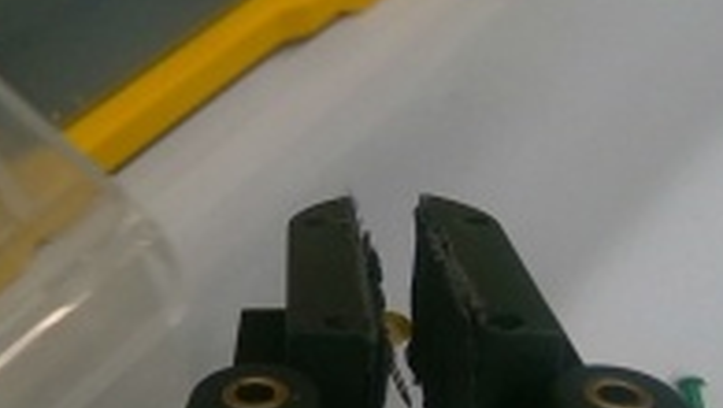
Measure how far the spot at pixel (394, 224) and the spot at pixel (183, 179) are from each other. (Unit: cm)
7 centimetres
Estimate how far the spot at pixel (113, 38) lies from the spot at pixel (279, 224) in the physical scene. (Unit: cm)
7 centimetres
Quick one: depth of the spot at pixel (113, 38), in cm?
22 centimetres
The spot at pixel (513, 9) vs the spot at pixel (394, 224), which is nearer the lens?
The spot at pixel (394, 224)
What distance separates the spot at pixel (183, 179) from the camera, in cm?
25 centimetres
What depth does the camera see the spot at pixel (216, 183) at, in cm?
25 centimetres
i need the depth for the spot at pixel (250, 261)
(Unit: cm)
23 centimetres
